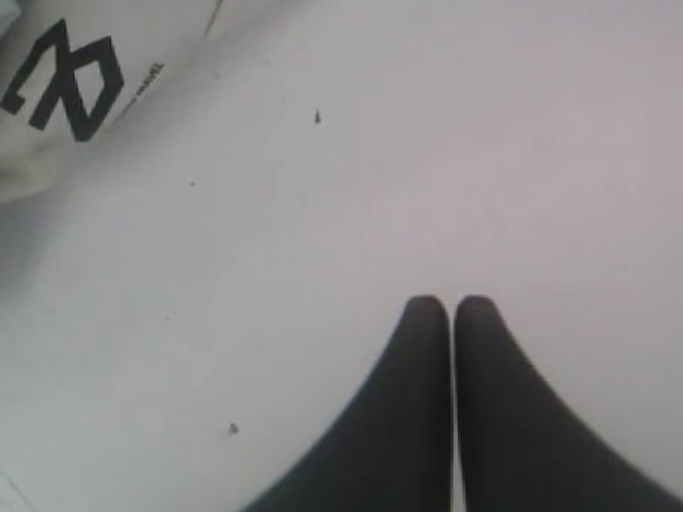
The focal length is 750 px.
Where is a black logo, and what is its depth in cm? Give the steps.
Pixel: (61, 76)
Edges: (40, 129), (93, 41)
Apparent size = √((93 − 40)² + (129 − 41)²) = 103 px
Real size ≈ 3.3 cm
Depth = focal length × real size ÷ apparent size = 750 × 3.3 ÷ 103 = 24.0 cm
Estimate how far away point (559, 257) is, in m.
0.292
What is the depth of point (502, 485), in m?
0.071
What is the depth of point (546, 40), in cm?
28.7
